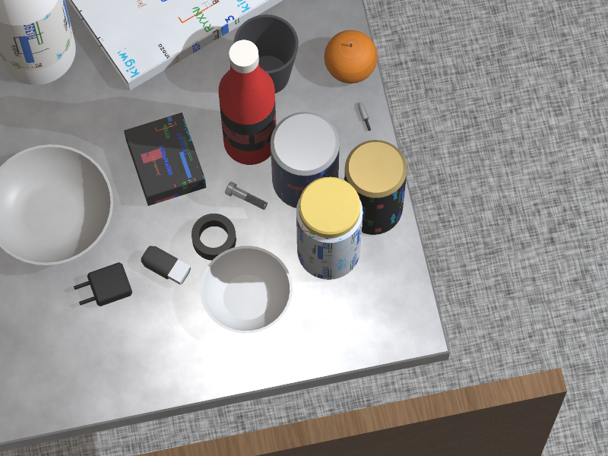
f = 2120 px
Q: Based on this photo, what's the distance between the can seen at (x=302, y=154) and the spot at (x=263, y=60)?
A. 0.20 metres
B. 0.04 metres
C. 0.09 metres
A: A
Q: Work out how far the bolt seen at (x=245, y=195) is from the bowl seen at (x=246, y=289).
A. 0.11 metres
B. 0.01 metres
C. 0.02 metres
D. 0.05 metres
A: A
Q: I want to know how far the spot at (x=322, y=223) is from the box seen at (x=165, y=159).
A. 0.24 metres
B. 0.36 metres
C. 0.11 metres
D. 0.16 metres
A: A
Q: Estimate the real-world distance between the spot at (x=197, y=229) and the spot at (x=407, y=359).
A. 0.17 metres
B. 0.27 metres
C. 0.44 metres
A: B
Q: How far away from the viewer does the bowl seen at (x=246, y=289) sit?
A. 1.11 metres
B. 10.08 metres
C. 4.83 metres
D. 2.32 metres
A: D
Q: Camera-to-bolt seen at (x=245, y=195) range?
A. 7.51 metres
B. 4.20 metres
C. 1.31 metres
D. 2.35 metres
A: D
